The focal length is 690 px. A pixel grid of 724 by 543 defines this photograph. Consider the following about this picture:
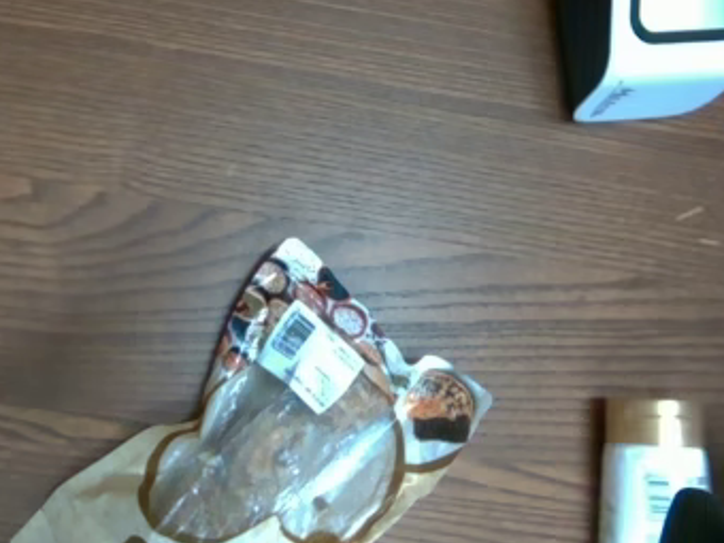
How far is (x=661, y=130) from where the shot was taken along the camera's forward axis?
459 mm

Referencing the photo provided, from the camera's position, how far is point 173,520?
33.6 centimetres

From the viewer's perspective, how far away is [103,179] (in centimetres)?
37.5

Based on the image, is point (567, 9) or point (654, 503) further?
point (567, 9)

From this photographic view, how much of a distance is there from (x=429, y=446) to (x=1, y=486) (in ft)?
0.74

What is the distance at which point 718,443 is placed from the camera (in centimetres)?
43.9

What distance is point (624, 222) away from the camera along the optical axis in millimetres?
444

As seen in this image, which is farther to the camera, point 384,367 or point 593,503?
point 593,503

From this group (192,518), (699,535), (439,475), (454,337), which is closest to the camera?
(699,535)

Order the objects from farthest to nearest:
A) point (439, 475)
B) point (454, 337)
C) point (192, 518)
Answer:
point (454, 337) → point (439, 475) → point (192, 518)

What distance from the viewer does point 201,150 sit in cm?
39.0

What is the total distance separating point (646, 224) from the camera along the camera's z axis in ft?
1.47

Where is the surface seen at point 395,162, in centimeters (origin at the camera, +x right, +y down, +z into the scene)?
(1.8, -6.4, 41.5)

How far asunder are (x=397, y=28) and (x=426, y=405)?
22.6 cm

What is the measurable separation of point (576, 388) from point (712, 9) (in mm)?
221

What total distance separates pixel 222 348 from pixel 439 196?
0.16m

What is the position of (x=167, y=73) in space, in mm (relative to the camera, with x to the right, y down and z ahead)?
(-113, -114, 391)

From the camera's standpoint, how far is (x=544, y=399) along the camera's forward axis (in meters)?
0.42

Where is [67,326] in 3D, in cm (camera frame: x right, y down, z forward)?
(-16.0, 3.0, 36.0)

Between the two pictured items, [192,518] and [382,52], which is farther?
[382,52]

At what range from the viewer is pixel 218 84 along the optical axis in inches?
15.64

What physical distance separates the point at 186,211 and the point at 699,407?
0.33m

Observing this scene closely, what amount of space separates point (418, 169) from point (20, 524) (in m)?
0.30
